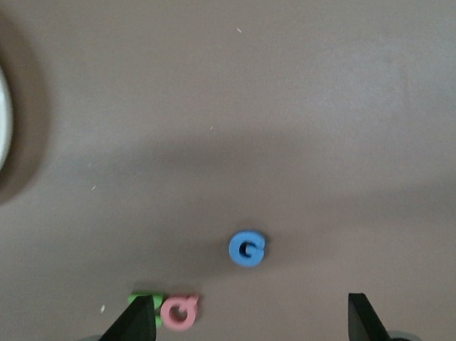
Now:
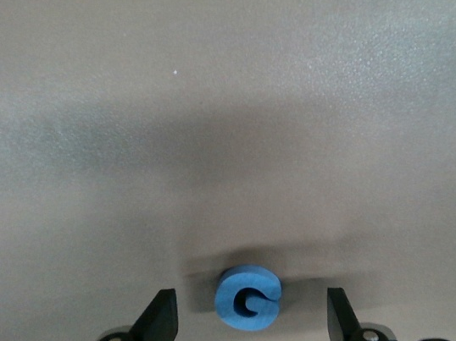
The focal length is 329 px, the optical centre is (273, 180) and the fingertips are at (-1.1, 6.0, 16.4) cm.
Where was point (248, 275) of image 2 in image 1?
[246, 234]
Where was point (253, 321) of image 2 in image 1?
[250, 260]
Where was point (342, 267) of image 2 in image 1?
[319, 230]
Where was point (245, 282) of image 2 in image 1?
[244, 238]
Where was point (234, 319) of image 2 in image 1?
[239, 259]
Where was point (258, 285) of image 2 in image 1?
[252, 240]
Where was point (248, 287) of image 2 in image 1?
[246, 241]
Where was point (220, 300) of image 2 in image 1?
[231, 249]
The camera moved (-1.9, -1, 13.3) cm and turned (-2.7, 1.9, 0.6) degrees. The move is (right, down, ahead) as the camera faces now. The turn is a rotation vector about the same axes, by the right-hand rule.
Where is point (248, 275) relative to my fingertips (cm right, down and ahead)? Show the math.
Same point in image 1: (246, 234)
Lens distortion: small
With the camera's turn undone = (246, 234) rotated by (2.7, -1.9, -0.6) degrees = (236, 219)
Parallax in y = 219 - 275 = -56 px
Pixels from centre = 219 - 180 = 39 px
Depth = (focal length * move down - pixels from centre * move ahead) / parallax = (329 * (-1) - 39 * 13.3) / (-56) = (-329 - 518.7) / (-56) = -847.7 / (-56) = 15.1 cm
Right of the camera = (x - centre x) * depth / focal length = (248 - 273) * 15.1 / 329 = -1.1 cm
Down from the camera = (y - centre y) * depth / focal length = (275 - 180) * 15.1 / 329 = 4.4 cm
From the fingertips = (right, down, depth) - fingertips = (-1.1, 4.4, 15.1) - (-1.1, 6.0, 16.4) = (0.0, -1.6, -1.3) cm
Between the fingers? maybe
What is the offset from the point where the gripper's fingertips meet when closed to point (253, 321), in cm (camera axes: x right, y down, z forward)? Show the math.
Same point in image 1: (250, 260)
Lens distortion: small
With the camera's turn undone = (250, 260) rotated by (2.7, -1.9, -0.6) degrees = (240, 244)
Parallax in y = 244 - 321 = -77 px
Pixels from centre = 244 - 180 = 64 px
Depth = (focal length * move down - pixels from centre * move ahead) / parallax = (329 * (-1) - 64 * 13.3) / (-77) = (-329 - 851.2) / (-77) = -1180.2 / (-77) = 15.3 cm
Right of the camera = (x - centre x) * depth / focal length = (253 - 273) * 15.3 / 329 = -0.9 cm
Down from the camera = (y - centre y) * depth / focal length = (321 - 180) * 15.3 / 329 = 6.6 cm
From the fingertips = (right, down, depth) - fingertips = (-0.9, 6.6, 15.3) - (-1.1, 6.0, 16.4) = (0.2, 0.6, -1.1) cm
Between the fingers? yes
